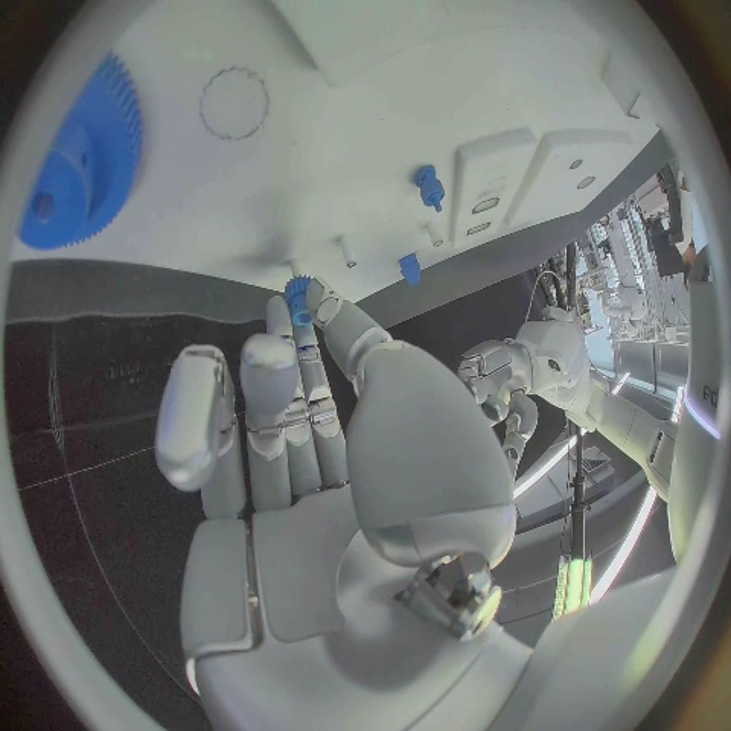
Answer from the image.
deeper of pixel (367, 203) and pixel (293, 197) ... pixel (367, 203)
measured depth of pixel (430, 215) ... 6 inches
3D dist pixel (201, 220) to pixel (357, 195) ... 3 inches
d(pixel (401, 139), pixel (293, 197)) ... 2 inches
depth at pixel (401, 139) ... 3 inches
pixel (201, 220) range from camera ... 3 inches
